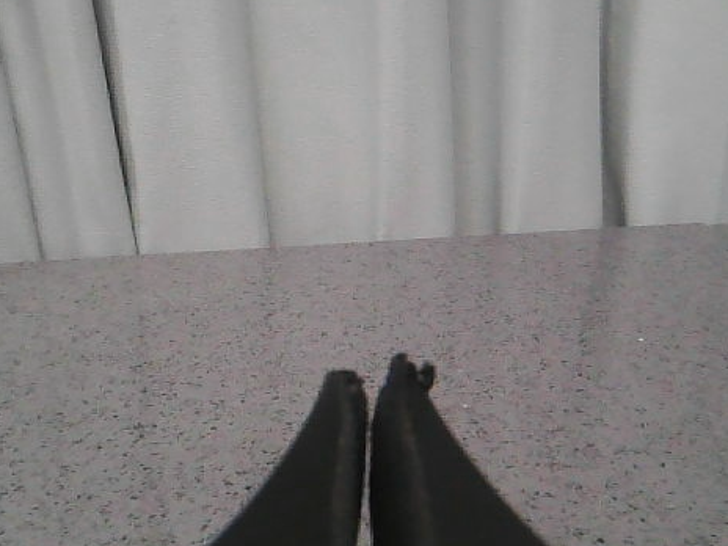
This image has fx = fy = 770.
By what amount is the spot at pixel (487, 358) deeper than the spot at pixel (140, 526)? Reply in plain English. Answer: Approximately 0.127 metres.
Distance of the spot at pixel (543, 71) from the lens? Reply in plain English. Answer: It's about 0.597 metres away.
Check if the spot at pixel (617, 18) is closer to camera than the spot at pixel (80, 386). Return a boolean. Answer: False
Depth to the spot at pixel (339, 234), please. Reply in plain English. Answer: Somewhere near 0.642 metres.
